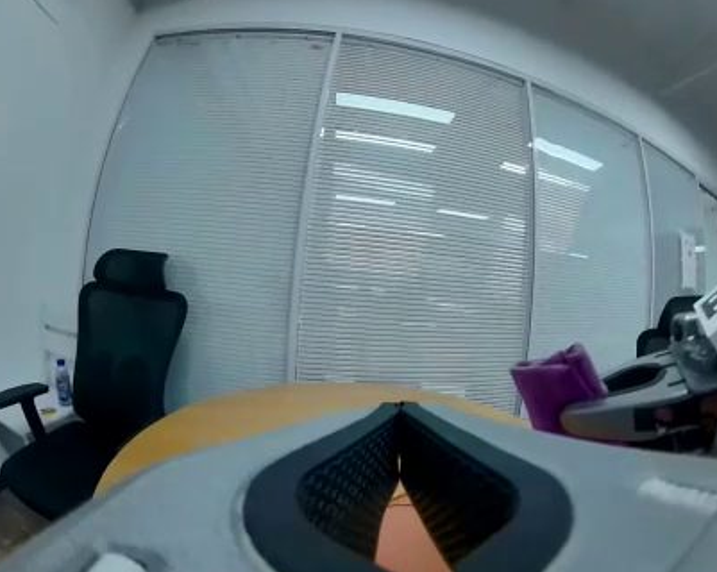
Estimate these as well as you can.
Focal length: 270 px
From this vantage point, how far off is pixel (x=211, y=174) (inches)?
approx. 44.6 inches
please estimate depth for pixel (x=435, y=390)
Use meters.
approx. 1.185 meters
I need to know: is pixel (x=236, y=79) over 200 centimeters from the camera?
nope
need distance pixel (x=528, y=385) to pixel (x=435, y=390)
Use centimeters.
approx. 108.7 centimeters
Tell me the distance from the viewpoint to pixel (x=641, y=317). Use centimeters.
approx. 124.7 centimeters
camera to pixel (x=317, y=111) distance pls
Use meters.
approx. 1.147 meters
